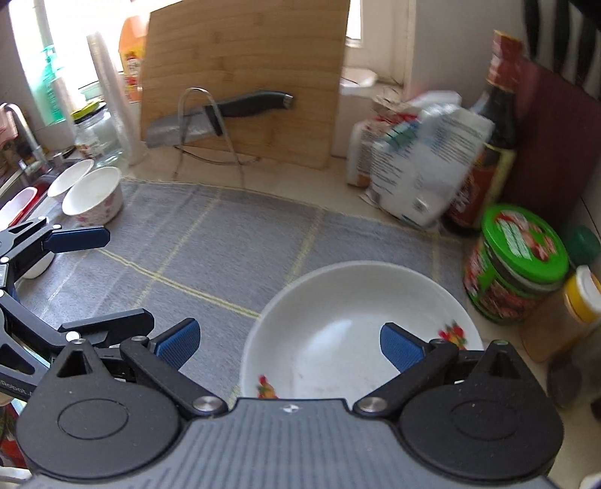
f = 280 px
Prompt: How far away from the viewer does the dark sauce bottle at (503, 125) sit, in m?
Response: 0.188 metres

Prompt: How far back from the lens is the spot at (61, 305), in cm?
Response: 27.4 centimetres

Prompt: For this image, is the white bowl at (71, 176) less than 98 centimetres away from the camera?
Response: yep

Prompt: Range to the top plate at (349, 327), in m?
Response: 0.224 metres

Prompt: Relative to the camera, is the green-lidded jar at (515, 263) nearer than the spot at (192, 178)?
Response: yep

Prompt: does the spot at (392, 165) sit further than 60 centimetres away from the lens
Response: nope

